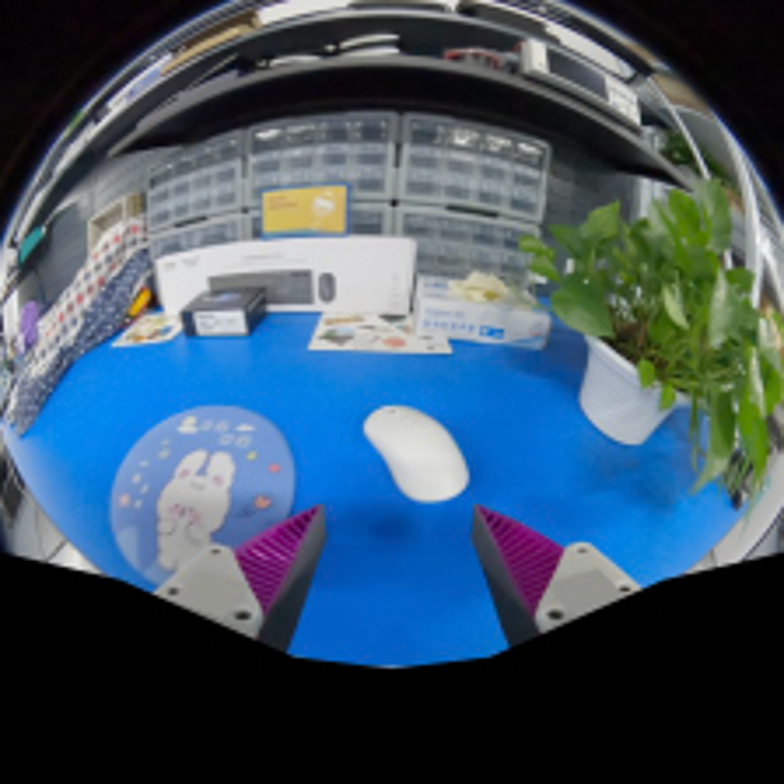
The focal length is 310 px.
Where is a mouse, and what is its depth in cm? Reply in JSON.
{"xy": [421, 460], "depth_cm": 24.9}
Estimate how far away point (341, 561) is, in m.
0.200
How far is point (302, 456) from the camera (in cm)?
27.7
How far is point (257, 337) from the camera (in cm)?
45.3
